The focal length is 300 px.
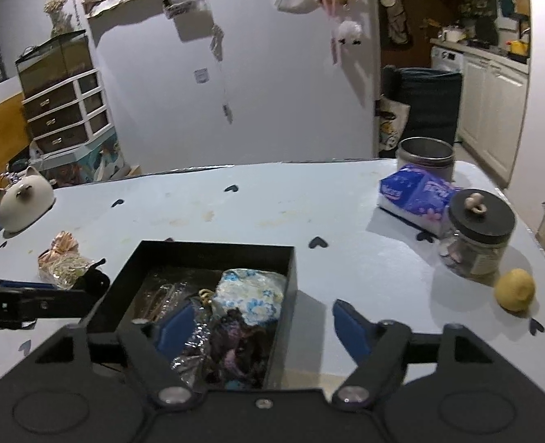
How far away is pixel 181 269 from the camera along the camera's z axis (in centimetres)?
37.5

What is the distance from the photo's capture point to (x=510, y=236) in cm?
28.4

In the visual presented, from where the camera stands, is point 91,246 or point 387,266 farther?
point 91,246

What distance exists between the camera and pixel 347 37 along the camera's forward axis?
0.905 metres

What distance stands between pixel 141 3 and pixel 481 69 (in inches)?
85.96

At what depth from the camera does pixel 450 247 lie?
34.6 centimetres

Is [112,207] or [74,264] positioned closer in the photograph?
[74,264]

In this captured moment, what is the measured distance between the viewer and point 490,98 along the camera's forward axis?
161.2 centimetres

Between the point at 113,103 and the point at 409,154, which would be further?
the point at 113,103

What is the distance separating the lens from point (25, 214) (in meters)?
0.569

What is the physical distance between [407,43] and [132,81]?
2719 mm

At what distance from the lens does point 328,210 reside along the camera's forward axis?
0.482 metres

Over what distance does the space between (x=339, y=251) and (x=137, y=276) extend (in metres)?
0.268

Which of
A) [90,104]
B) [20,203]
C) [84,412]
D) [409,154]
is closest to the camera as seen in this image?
[84,412]

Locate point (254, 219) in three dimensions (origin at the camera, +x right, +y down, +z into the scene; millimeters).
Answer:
(-29, -3, 488)

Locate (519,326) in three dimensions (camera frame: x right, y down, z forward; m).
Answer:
(0.295, 0.121, 0.255)

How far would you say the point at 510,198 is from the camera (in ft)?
5.020

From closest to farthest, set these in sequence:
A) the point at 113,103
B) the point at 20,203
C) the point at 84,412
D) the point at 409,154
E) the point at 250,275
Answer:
1. the point at 84,412
2. the point at 250,275
3. the point at 409,154
4. the point at 20,203
5. the point at 113,103

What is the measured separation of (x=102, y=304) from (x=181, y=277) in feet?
0.373

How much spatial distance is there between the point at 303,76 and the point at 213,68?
35.3 centimetres

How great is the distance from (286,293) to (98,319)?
20.2 centimetres

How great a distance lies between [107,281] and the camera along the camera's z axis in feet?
1.280

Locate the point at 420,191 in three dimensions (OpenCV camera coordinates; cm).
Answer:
(21.4, -4.5, 40.3)
